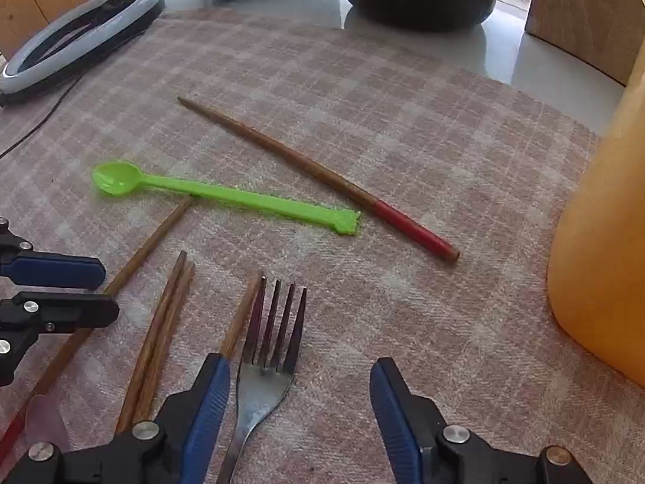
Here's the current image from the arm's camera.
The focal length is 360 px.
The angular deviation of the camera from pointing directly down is 30°.
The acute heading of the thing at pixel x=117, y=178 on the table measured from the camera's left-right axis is 18°.
